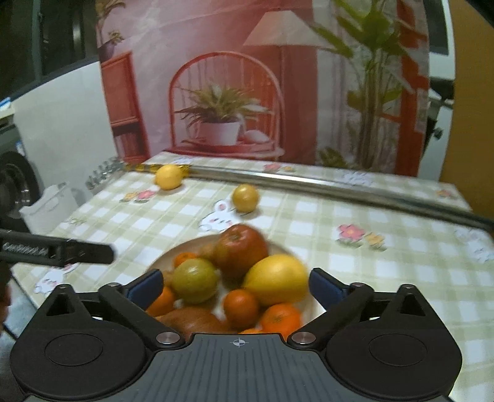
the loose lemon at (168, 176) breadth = 6.3 cm
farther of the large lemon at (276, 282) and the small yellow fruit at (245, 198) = the small yellow fruit
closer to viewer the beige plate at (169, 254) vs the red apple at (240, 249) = the red apple
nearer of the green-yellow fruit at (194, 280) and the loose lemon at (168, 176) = the green-yellow fruit
